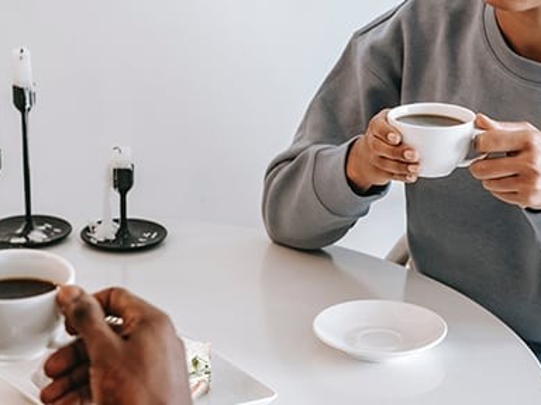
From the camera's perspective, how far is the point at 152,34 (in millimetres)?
2098

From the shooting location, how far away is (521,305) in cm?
168

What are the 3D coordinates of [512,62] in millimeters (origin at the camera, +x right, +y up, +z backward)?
(344, 199, -1689)

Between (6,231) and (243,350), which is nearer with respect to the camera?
(243,350)

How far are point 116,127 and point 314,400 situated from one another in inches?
38.5

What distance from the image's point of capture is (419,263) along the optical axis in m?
1.81

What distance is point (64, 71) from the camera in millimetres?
2100

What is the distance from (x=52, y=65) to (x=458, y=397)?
1075 mm

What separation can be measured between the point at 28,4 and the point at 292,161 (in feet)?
1.98

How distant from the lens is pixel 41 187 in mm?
2165

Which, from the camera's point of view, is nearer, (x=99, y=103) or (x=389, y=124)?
(x=389, y=124)

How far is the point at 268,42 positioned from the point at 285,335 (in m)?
0.80

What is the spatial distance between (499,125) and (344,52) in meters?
0.46

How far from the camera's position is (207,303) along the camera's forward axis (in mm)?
1543

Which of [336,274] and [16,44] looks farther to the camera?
[16,44]

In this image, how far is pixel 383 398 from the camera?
1316 mm

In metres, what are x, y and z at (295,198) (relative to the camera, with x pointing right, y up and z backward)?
(0.04, 0.00, -1.70)

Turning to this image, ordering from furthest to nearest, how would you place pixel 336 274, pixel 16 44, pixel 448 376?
pixel 16 44 > pixel 336 274 > pixel 448 376

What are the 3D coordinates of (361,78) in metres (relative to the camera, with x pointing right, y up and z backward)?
(0.14, 0.19, -1.80)

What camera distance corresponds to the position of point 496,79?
1.70 m

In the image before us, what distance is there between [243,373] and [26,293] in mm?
320

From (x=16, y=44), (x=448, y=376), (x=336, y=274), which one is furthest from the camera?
(x=16, y=44)

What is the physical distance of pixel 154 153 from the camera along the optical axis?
85.4 inches
